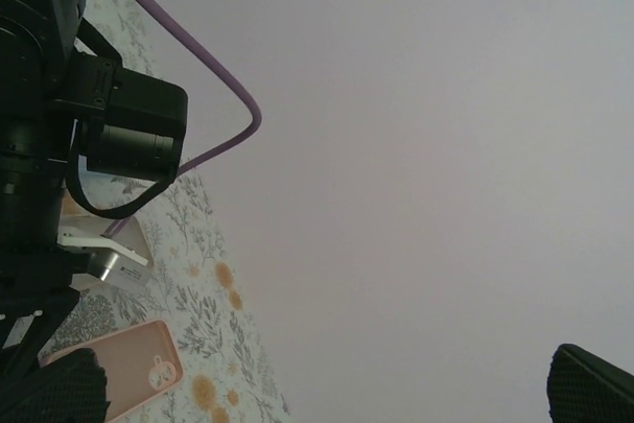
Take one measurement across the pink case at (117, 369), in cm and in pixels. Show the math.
True span ≈ 7.7 cm
Endpoints: (104, 336), (133, 410)
Apparent span = √((133 - 104)² + (410 - 336)²) = 79 px
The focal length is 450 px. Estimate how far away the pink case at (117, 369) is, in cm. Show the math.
Depth = focal length · true span / apparent span = 450 · 7.7 / 79 = 43.9 cm
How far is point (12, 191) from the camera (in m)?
0.269
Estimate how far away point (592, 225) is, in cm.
52.2
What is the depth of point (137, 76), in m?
0.293
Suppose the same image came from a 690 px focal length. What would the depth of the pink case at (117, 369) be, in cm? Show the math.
Depth = focal length · true span / apparent span = 690 · 7.7 / 79 = 67.3 cm
